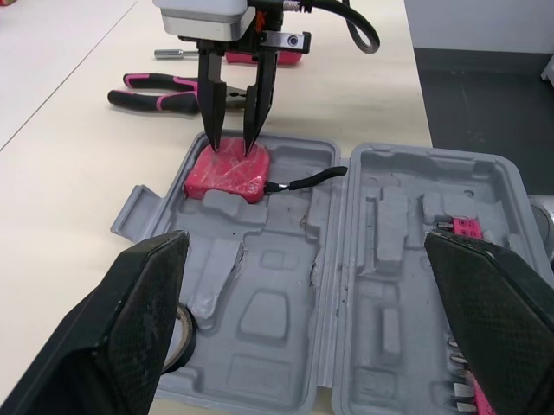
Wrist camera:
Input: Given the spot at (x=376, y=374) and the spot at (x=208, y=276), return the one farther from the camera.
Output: the spot at (x=208, y=276)
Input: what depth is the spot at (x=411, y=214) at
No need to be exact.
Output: 24 cm
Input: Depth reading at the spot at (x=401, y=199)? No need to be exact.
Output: 24 cm
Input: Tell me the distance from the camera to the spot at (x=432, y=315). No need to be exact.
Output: 20 cm
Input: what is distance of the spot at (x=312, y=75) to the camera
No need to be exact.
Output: 37 cm
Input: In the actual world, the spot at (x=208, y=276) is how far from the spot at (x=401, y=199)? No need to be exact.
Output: 14 cm
